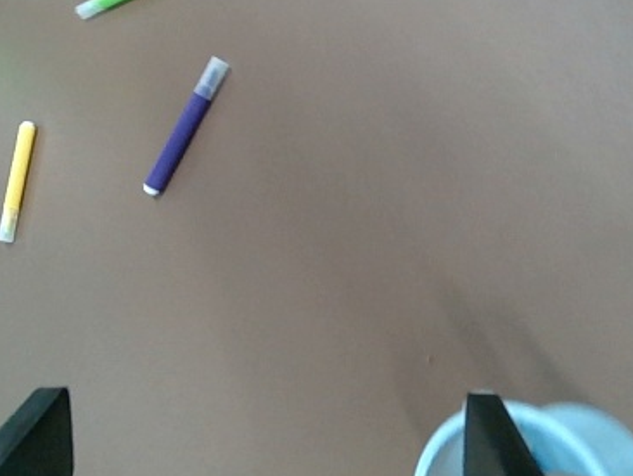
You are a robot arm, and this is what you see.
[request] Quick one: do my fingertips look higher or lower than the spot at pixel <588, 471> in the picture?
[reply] higher
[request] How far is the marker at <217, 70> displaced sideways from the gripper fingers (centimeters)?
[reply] 7.2 left
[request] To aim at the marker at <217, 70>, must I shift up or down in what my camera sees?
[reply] up
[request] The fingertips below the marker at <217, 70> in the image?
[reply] yes
